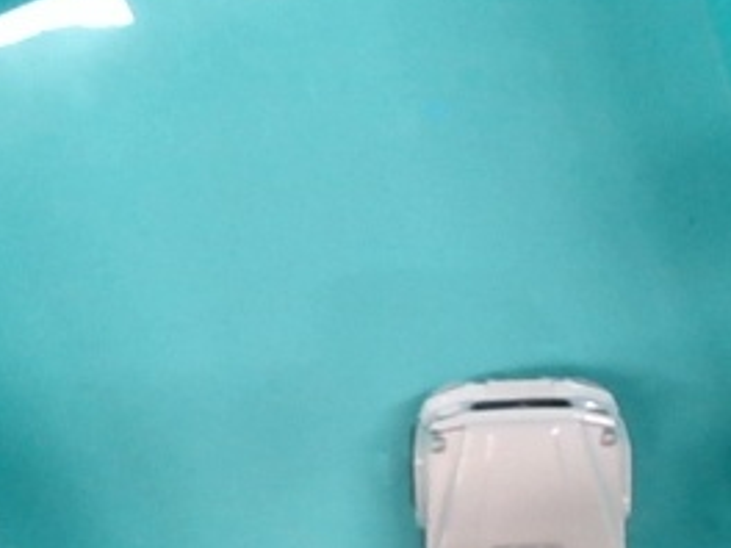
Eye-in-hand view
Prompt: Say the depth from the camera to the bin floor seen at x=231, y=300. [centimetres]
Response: 27.2 cm, roughly.

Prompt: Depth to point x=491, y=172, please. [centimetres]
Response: Around 26.2 cm.

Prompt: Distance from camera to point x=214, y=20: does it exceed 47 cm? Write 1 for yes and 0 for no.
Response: 0

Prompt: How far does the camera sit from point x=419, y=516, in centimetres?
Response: I'd estimate 25.3 cm.

